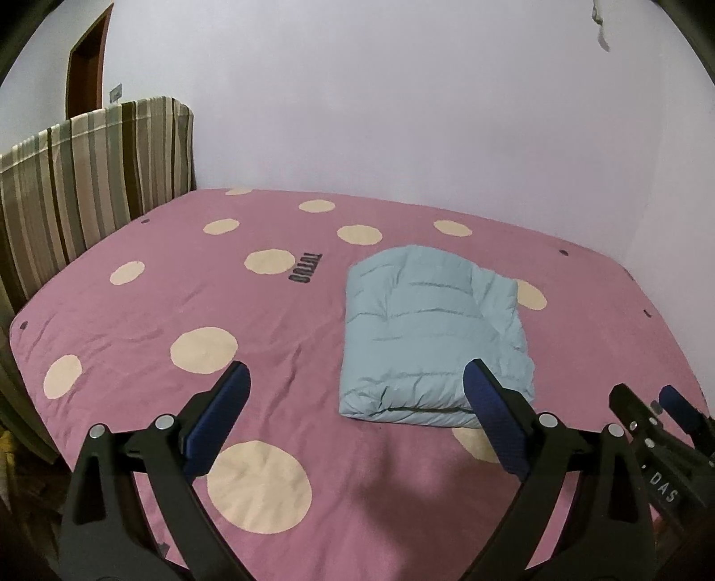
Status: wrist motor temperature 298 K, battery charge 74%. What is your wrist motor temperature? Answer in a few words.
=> 298 K
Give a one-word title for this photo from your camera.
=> Laundry
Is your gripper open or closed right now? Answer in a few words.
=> It is open.
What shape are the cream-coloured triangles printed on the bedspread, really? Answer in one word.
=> Circles
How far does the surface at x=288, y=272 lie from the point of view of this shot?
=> ~51.9 cm
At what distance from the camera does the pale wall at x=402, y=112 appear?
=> ~72.5 cm
